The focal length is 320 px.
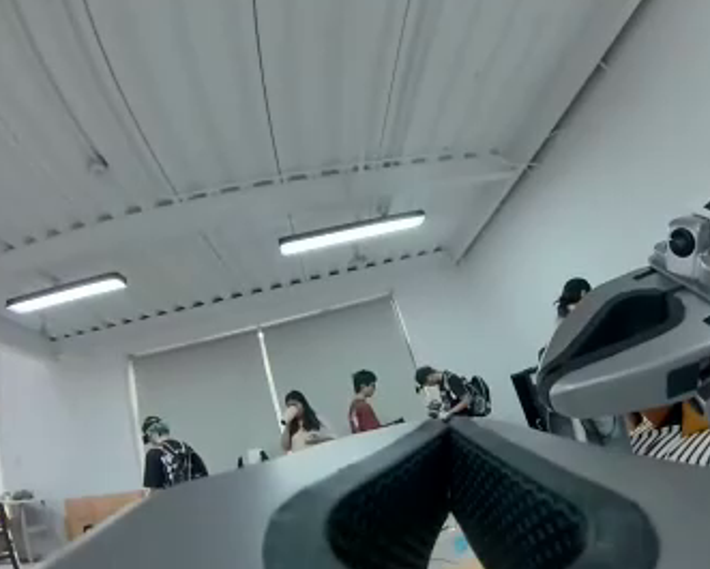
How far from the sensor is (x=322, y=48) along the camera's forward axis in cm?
137.8

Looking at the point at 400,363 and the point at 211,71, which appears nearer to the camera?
the point at 211,71

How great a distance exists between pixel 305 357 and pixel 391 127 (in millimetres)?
2866

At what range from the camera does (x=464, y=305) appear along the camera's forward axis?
13.327 ft

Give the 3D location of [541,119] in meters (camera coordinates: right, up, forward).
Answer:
(1.339, 1.237, 1.939)

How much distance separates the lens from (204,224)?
7.188 ft

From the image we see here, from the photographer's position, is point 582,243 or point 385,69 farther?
point 582,243

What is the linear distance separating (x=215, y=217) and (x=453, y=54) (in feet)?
6.016

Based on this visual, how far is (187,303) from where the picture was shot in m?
3.700

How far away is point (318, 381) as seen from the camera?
3.874 m

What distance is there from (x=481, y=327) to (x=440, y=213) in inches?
66.14

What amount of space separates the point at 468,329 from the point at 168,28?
4.004 metres

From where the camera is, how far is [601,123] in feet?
5.299

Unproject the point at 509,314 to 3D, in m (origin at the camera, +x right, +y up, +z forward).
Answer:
(1.714, -0.367, 3.359)

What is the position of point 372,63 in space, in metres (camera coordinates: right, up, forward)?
(0.041, 1.166, 1.505)

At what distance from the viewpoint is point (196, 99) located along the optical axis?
1497 mm

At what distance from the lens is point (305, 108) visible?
5.624ft

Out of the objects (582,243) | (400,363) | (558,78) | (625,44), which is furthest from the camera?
(400,363)

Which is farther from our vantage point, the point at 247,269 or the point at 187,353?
the point at 187,353

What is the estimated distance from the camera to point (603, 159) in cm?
170.2

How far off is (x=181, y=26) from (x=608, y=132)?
2.520 m

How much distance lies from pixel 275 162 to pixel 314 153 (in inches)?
10.10

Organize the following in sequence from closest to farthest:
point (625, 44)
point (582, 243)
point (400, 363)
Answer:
point (625, 44)
point (582, 243)
point (400, 363)
